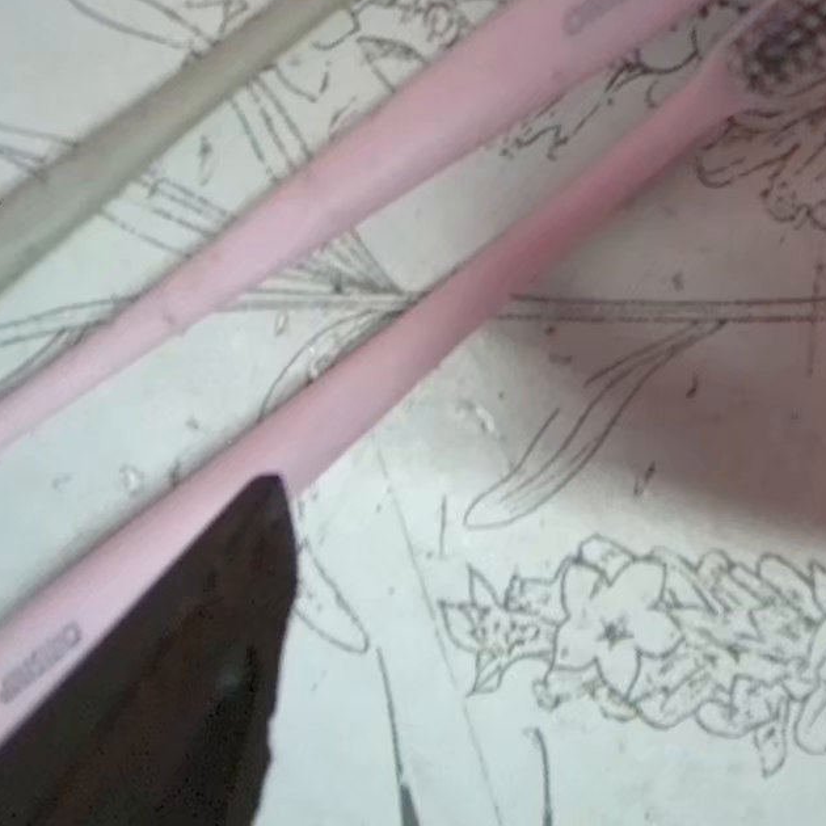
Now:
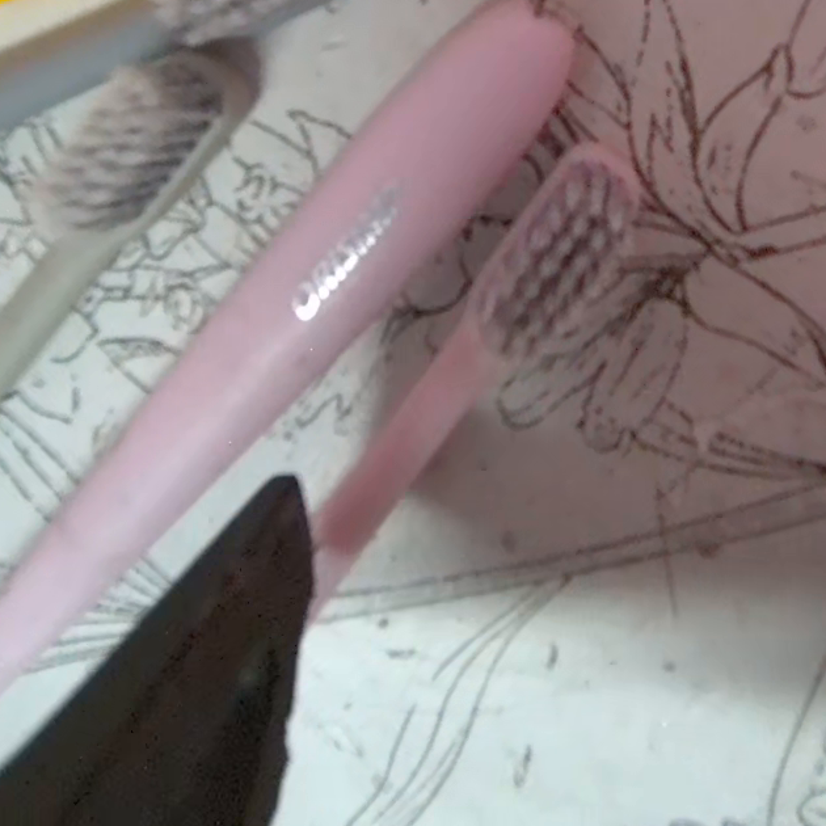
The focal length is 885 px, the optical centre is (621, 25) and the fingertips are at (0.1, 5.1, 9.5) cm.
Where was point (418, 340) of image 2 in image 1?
[640, 93]
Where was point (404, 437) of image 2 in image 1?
[618, 167]
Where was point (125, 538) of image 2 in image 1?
[358, 199]
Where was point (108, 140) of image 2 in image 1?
out of view
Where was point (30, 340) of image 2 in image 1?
[304, 21]
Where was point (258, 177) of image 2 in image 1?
out of view
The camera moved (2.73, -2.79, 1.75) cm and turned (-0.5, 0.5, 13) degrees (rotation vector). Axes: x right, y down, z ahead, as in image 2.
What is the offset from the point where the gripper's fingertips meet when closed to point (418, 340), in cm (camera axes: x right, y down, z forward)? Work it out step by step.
Match in image 1: (640, 93)
Lens distortion: small
With the camera's turn undone = (640, 93) rotated by (0.5, -0.5, -13) degrees = (646, 80)
Parallax in y = 80 - 340 = -260 px
Pixels from centre = 80 - 25 = 55 px
Depth = (focal length * move down - pixels from centre * move ahead) / parallax = (885 * (-2.79) - 55 * 1.75) / (-260) = (-2469.15 - 96.25) / (-260) = -2565.4 / (-260) = 9.9 cm
Right of the camera ~ -2.3 cm
Down from the camera ~ 3.3 cm
Offset = (right, down, depth) - fingertips = (-2.3, 3.3, 9.9) - (0.1, 5.1, 9.5) = (-2.4, -1.8, 0.4) cm
Between the fingers? maybe
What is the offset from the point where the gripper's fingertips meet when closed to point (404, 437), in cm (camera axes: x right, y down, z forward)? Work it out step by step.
Match in image 1: (618, 167)
Lens distortion: small
With the camera's turn undone = (618, 167) rotated by (0.5, -0.5, -13) degrees = (641, 157)
Parallax in y = 157 - 437 = -280 px
Pixels from centre = 157 - 25 = 132 px
Depth = (focal length * move down - pixels from centre * move ahead) / parallax = (885 * (-2.79) - 132 * 1.75) / (-280) = (-2469.15 - 231) / (-280) = -2700.15 / (-280) = 9.6 cm
Right of the camera ~ -2.4 cm
Down from the camera ~ 4.2 cm
Offset = (right, down, depth) - fingertips = (-2.4, 4.2, 9.6) - (0.1, 5.1, 9.5) = (-2.5, -0.9, 0.1) cm
Between the fingers? maybe
